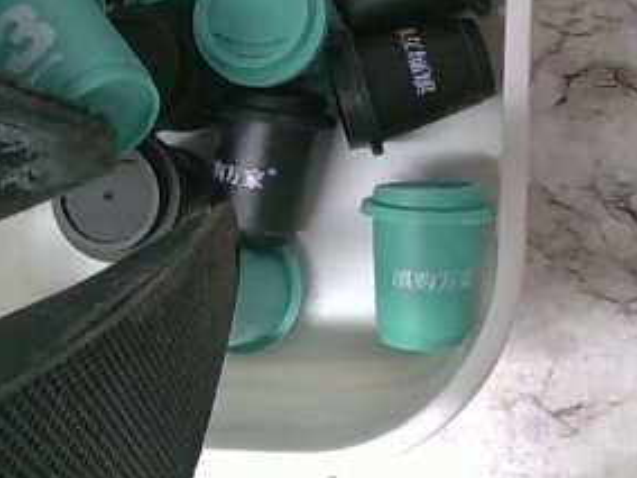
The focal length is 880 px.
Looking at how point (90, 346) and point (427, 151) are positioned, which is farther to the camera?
point (427, 151)

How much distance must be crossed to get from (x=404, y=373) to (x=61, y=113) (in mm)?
123

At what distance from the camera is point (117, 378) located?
106mm

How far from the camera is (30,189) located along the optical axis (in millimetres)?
178

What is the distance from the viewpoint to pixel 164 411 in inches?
4.77

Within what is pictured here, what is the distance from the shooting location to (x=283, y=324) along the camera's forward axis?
26.7 centimetres

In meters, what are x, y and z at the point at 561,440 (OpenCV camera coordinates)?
(0.070, 0.058, 0.253)

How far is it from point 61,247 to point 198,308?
0.17m

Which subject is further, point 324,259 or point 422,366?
point 324,259

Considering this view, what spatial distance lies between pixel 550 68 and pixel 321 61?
0.07 meters

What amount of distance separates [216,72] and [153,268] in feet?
0.44

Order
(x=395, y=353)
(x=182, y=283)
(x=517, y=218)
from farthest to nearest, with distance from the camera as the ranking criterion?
(x=395, y=353)
(x=517, y=218)
(x=182, y=283)

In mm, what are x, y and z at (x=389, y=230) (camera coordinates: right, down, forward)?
(19, -2, 234)

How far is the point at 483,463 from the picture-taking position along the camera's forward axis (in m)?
0.26

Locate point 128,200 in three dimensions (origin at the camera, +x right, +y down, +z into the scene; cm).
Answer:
(-4.9, -1.1, 24.4)

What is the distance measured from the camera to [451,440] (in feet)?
0.86

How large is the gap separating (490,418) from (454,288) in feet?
0.16

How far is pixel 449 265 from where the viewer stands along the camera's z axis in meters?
0.23

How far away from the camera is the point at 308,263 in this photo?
272 mm

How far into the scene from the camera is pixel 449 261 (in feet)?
0.76

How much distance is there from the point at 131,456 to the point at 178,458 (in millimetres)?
17

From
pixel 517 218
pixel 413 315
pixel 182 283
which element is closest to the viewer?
pixel 182 283

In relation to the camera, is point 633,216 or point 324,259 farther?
point 324,259
